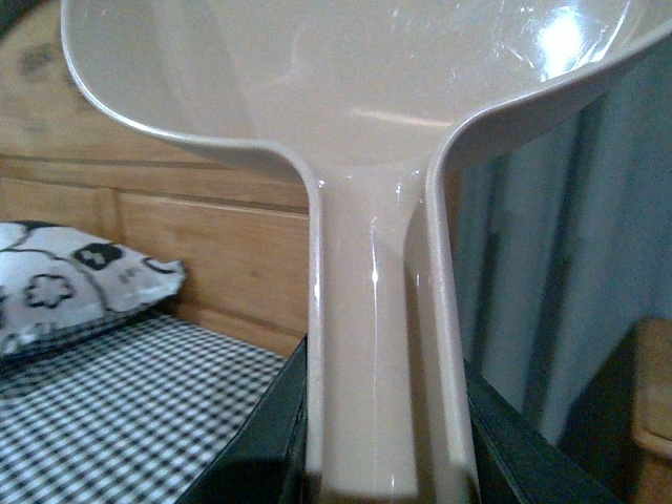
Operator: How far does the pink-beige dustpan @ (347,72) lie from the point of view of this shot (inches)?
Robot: Roughly 7.4 inches.
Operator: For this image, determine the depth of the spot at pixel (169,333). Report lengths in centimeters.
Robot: Roughly 76.1 centimeters.
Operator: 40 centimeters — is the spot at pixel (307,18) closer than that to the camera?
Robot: Yep.
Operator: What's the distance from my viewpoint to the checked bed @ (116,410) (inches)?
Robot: Roughly 21.0 inches.
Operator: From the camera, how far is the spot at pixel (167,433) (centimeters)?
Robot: Roughly 49.7 centimeters.
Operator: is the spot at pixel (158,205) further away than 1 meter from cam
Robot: Nope.
